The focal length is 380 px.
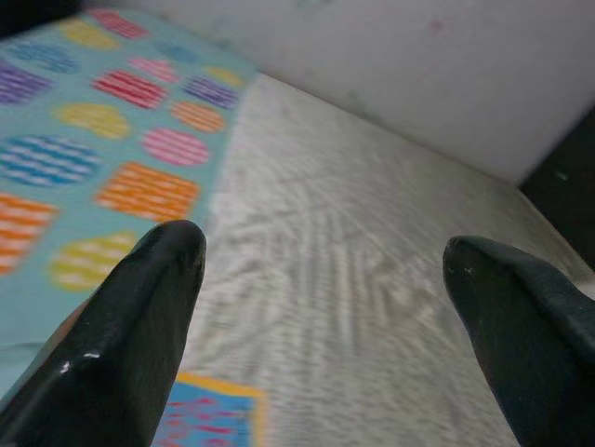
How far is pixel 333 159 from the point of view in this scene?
1.015 metres

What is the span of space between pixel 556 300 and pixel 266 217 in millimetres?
634

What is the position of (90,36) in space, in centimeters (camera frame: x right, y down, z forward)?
(-51.7, -46.3, 91.4)

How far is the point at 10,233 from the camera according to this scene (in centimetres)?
44.8

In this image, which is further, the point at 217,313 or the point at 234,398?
the point at 217,313

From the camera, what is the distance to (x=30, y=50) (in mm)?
764

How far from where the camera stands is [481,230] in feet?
3.623

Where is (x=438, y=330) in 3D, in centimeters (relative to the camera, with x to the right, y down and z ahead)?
(23.7, 18.1, 65.2)

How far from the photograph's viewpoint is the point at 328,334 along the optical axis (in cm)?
53.9

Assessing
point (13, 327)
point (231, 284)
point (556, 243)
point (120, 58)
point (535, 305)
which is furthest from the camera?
point (556, 243)

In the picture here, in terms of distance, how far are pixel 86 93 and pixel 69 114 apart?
94 millimetres

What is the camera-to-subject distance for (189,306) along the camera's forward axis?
91 mm

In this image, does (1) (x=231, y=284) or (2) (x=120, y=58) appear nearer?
(1) (x=231, y=284)

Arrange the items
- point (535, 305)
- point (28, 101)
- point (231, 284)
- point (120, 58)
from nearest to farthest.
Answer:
point (535, 305)
point (231, 284)
point (28, 101)
point (120, 58)

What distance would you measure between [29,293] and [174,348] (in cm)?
41.8

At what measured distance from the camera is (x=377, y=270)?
0.713 meters

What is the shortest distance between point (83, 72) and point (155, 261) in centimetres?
90.2

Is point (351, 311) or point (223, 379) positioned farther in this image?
point (351, 311)

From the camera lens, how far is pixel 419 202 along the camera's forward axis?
1.051 m

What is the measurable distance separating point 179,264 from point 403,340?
572 millimetres

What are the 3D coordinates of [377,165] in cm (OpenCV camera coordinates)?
(23.0, -18.1, 113.2)

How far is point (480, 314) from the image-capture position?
8.6cm

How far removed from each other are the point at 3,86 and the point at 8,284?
446mm
